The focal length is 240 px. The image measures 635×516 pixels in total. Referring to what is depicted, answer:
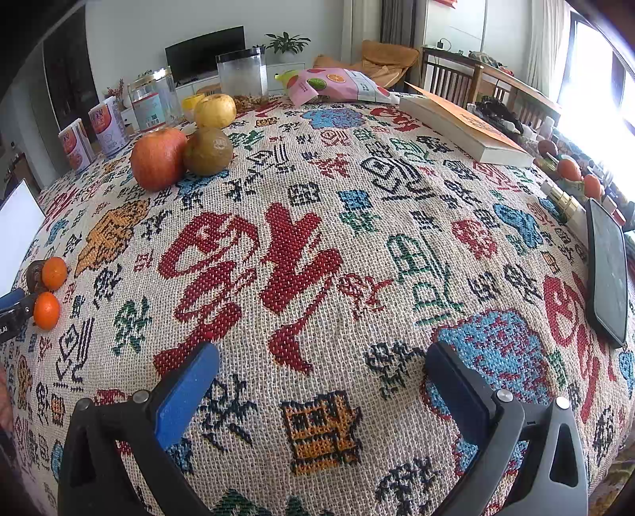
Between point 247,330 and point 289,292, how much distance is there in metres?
0.031

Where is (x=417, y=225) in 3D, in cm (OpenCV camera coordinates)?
(6.8, -3.3, 16.0)

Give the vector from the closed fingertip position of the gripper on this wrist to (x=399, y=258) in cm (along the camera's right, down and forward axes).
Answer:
(4.7, -4.6, 1.6)

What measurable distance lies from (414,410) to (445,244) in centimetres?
10.8

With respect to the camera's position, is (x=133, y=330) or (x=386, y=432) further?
(x=133, y=330)

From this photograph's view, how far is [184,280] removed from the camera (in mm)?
135

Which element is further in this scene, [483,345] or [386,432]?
[483,345]

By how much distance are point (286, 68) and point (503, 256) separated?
9.119ft

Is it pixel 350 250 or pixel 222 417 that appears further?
pixel 350 250

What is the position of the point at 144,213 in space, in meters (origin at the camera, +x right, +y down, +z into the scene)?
(-0.164, -0.056, 0.180)

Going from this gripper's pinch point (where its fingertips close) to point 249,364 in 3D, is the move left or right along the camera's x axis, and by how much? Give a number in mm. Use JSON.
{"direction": "left", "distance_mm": 35}

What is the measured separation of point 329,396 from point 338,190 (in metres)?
0.145

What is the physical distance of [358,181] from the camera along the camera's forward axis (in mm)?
187

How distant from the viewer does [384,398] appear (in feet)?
0.316

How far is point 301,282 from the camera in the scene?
5.29 inches

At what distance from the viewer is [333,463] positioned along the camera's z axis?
0.080m

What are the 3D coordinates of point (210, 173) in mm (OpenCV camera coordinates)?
(-103, -93, 198)

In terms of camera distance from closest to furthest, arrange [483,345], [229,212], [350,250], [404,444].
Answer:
[404,444] → [483,345] → [350,250] → [229,212]

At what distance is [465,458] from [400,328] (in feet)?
0.255

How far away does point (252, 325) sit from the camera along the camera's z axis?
0.118 meters

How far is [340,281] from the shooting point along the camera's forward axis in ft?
0.441

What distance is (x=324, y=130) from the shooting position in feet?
0.837

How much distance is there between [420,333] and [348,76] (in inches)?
17.12

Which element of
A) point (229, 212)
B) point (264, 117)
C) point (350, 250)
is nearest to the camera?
point (350, 250)

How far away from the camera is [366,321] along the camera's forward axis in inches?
4.68

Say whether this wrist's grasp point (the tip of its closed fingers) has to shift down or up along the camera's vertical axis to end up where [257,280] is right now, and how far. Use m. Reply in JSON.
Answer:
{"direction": "up", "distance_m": 0.033}

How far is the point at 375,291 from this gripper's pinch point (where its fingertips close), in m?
0.039
